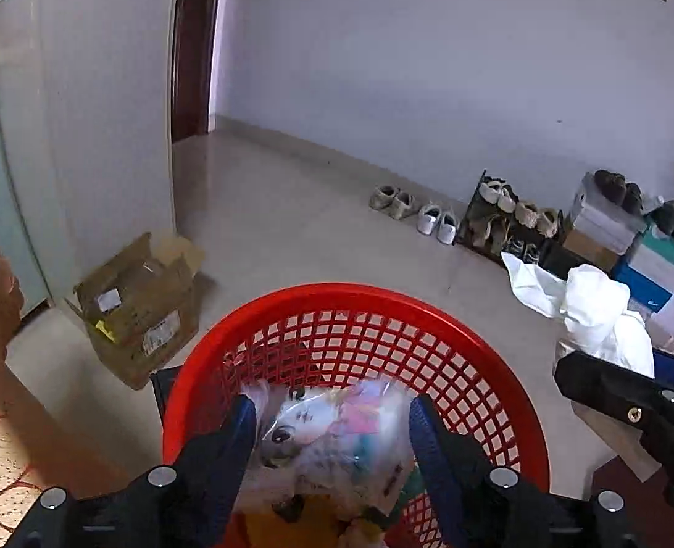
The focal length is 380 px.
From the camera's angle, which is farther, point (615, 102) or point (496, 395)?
point (615, 102)

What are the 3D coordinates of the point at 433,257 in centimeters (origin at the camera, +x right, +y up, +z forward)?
(37.9, 7.0, 146.5)

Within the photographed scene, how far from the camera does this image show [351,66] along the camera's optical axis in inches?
61.83

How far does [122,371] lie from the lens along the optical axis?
768mm

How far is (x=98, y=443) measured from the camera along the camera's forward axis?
683 millimetres

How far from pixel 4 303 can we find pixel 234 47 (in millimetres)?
1852

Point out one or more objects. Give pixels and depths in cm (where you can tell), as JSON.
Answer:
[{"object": "printed plastic snack wrapper", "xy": [330, 445], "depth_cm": 10.4}, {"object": "tissue", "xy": [595, 310], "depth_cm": 11.6}, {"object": "cardboard box", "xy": [139, 310], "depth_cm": 73.4}, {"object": "shoe rack", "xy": [513, 221], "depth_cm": 139.6}, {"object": "red mesh basket", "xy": [349, 297]}]

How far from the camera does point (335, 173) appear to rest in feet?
6.030

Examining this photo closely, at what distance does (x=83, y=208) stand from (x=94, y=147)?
128 mm

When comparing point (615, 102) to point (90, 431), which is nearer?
point (90, 431)

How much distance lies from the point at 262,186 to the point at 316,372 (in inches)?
58.11

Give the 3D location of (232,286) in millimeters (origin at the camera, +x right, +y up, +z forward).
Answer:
(-319, -36, 1142)

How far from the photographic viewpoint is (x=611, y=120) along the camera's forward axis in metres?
1.147

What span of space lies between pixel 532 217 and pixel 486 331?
1.671ft

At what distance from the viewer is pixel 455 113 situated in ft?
4.879

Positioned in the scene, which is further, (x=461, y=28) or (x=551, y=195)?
(x=551, y=195)

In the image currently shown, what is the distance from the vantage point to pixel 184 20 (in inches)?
57.93

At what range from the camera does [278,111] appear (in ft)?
6.132
